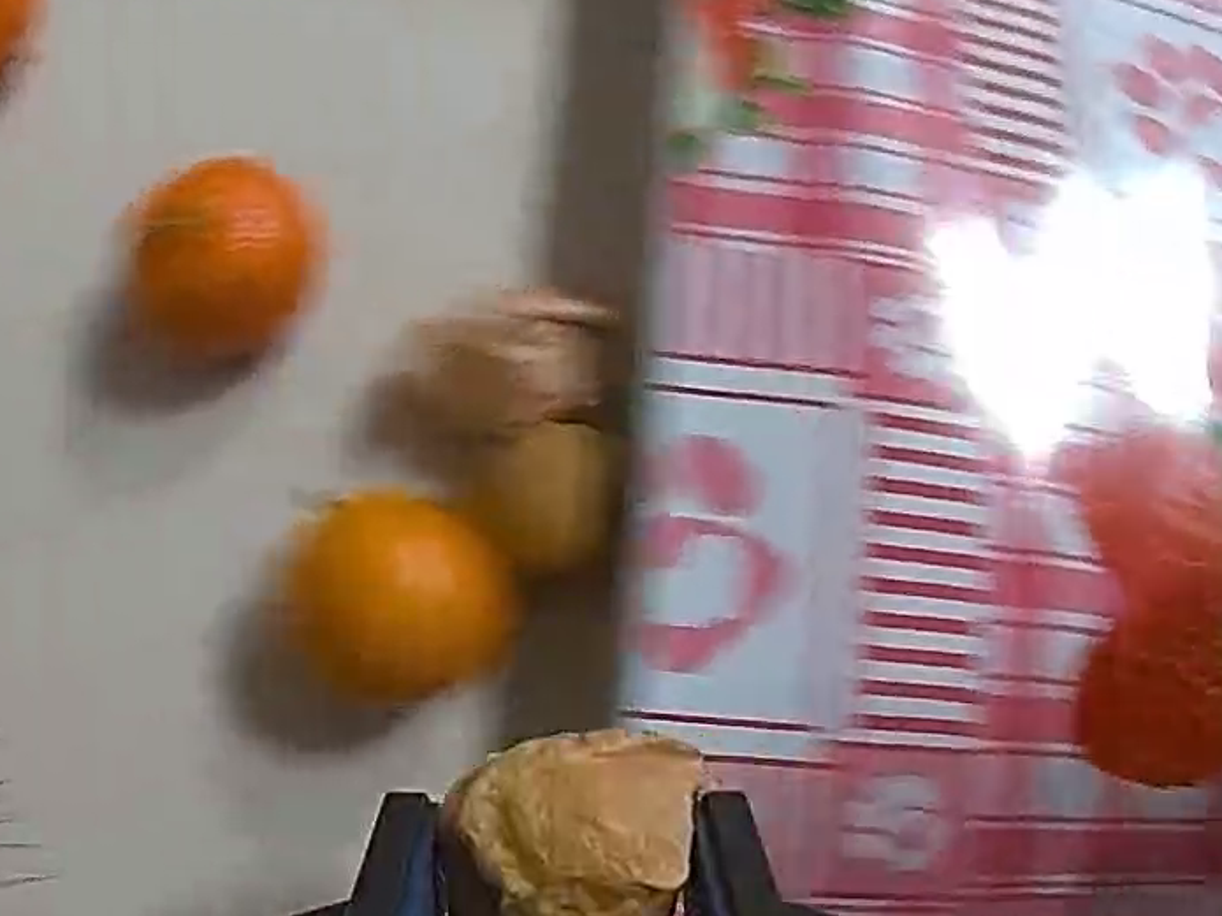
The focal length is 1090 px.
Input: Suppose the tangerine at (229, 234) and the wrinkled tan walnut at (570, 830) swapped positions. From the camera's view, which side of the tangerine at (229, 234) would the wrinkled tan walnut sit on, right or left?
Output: Left
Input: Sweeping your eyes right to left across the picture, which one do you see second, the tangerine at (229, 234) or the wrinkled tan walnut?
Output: The tangerine
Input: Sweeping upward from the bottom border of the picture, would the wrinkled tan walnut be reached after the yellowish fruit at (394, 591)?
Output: No
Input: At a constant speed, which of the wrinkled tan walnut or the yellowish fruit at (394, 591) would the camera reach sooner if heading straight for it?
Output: The wrinkled tan walnut
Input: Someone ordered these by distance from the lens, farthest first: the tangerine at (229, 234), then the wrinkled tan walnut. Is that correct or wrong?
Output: Correct
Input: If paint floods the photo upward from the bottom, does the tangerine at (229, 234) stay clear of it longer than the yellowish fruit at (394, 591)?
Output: Yes
